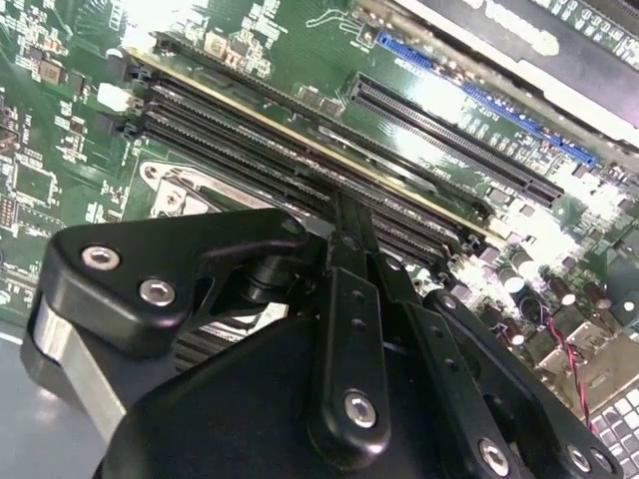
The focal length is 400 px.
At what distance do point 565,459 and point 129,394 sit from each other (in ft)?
0.272

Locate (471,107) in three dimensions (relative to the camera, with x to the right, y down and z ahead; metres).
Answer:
(0.057, -0.048, 0.146)

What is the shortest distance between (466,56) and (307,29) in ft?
0.260

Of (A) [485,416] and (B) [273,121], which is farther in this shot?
(B) [273,121]

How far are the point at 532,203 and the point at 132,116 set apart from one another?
0.161m

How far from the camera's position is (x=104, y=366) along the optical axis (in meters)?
0.067

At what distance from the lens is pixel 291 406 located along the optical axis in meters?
0.068

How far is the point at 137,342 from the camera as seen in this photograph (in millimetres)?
69

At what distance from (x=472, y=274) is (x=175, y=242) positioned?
120 millimetres

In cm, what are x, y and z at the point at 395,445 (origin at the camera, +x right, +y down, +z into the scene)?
(1.4, 3.7, 6.9)

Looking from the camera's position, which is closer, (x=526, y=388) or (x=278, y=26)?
(x=526, y=388)

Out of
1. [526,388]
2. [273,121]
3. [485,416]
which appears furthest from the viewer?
[273,121]

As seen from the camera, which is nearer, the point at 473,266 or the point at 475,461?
the point at 475,461

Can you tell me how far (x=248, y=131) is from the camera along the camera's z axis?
0.152 meters

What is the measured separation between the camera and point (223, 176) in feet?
0.537

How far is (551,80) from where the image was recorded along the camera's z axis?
7.6 cm

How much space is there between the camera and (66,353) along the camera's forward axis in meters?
0.072

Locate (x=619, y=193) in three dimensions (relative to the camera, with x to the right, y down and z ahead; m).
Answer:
(0.123, -0.018, 0.160)

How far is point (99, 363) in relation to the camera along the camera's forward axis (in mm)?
67

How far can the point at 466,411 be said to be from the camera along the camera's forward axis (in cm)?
7.4

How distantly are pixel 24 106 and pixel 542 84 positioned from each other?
0.588 ft

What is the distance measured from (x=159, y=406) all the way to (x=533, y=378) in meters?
0.091

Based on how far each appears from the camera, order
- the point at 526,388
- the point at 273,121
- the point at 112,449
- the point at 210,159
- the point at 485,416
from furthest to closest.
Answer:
1. the point at 210,159
2. the point at 273,121
3. the point at 526,388
4. the point at 485,416
5. the point at 112,449
